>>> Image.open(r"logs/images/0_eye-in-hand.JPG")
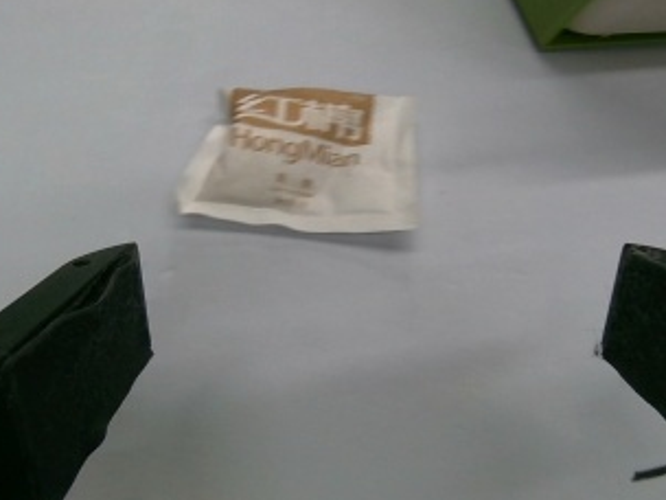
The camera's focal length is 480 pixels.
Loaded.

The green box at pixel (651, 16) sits 16.2 centimetres from the camera.
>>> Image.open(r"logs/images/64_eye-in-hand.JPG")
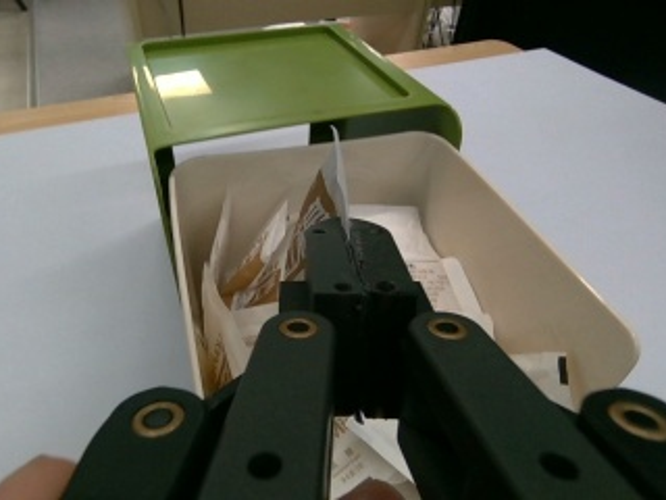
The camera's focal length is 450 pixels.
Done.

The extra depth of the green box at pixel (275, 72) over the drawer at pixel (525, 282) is 5.5 centimetres.
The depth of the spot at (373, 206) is 23.1 centimetres.
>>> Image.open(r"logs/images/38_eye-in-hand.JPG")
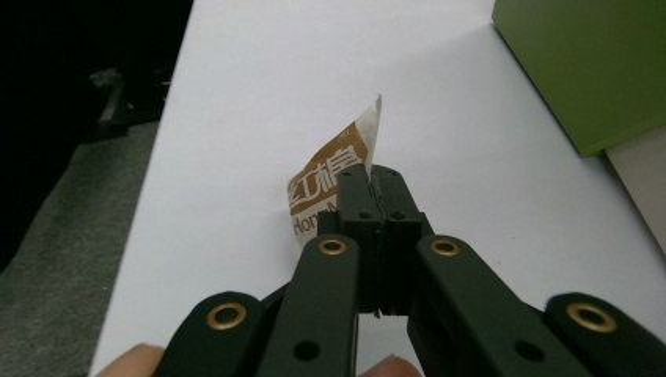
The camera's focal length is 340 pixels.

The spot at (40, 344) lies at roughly 80.0 centimetres from the camera.
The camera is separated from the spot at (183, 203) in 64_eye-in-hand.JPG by 19.5 centimetres.
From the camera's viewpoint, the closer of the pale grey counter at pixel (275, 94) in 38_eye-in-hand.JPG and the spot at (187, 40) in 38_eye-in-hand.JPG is the pale grey counter at pixel (275, 94) in 38_eye-in-hand.JPG.
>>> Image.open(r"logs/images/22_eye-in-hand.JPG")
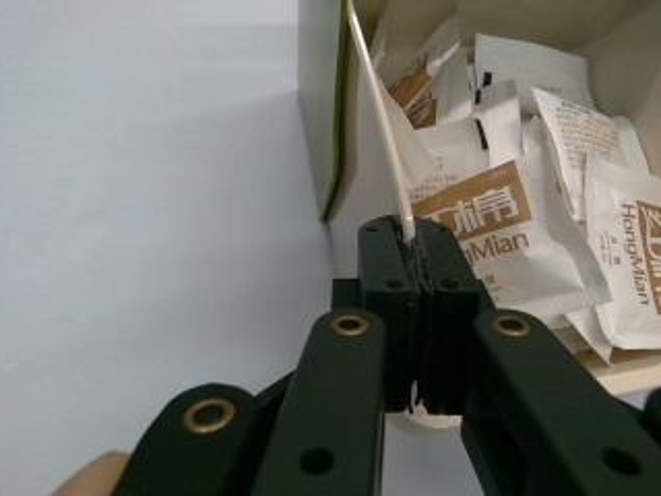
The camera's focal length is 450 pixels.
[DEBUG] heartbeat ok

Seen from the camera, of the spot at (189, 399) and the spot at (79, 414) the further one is the spot at (79, 414).
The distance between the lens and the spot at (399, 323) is 8.0 centimetres.
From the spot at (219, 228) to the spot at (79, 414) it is 9.9 centimetres.
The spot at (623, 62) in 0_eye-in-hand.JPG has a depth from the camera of 17.5 centimetres.
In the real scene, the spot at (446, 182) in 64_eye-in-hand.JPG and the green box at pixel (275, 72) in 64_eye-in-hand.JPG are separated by 10.8 centimetres, point to point.
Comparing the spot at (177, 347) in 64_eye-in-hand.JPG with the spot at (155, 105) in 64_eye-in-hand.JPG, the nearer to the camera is the spot at (155, 105) in 64_eye-in-hand.JPG.
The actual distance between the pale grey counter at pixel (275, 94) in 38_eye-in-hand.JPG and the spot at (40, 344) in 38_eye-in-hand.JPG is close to 98.3 centimetres.
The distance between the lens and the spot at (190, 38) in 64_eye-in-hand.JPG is 26.1 centimetres.
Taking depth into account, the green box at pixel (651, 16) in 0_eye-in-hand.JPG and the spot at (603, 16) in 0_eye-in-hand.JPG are 1.9 centimetres apart.
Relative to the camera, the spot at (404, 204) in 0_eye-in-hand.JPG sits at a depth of 13.3 centimetres.
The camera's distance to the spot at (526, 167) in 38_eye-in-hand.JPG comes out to 15.2 centimetres.
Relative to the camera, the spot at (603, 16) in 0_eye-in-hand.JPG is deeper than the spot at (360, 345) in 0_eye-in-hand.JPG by 4.1 centimetres.
